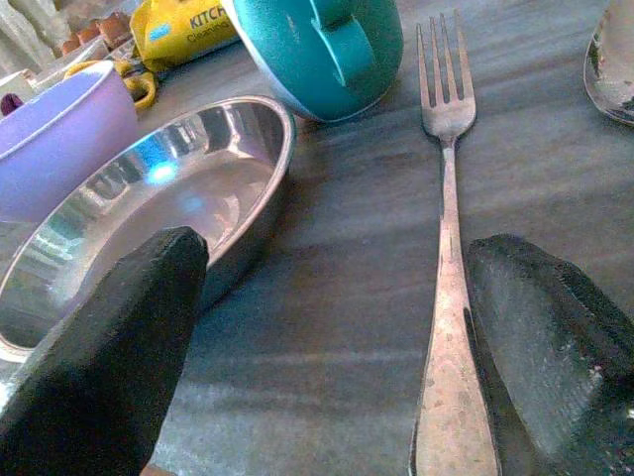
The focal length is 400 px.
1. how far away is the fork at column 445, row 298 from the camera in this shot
Somewhere near 4.2 inches.
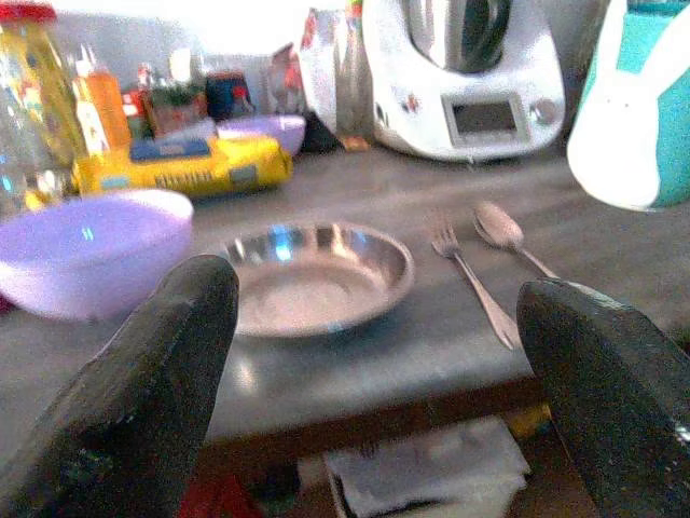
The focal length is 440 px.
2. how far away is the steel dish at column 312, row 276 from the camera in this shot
Somewhere near 13.2 inches.
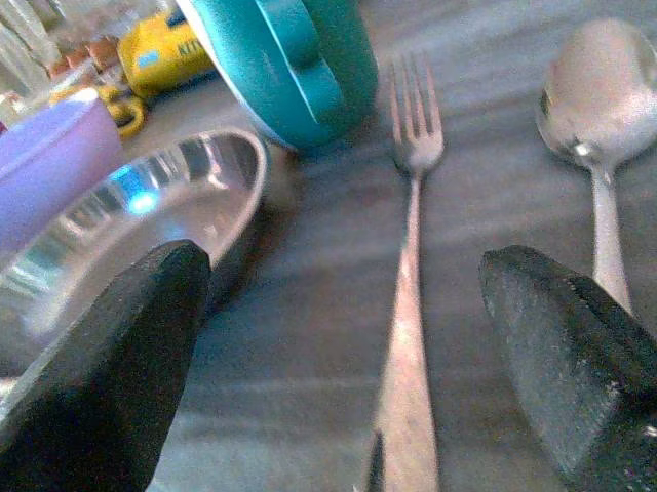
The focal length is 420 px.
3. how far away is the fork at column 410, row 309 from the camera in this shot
Somewhere near 4.8 inches.
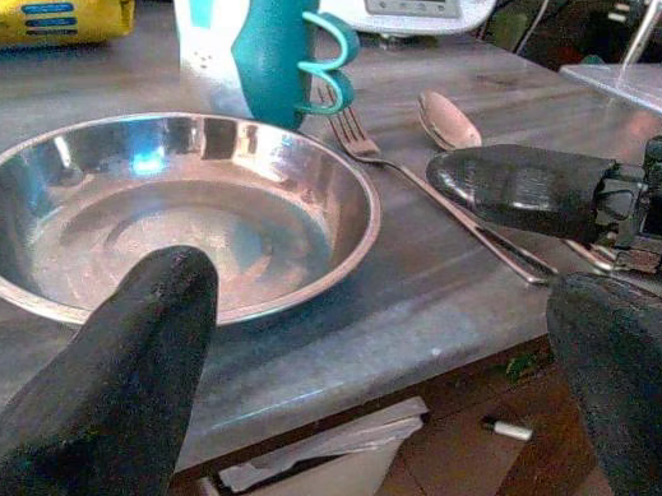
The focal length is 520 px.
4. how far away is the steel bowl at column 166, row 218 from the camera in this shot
Somewhere near 9.2 inches.
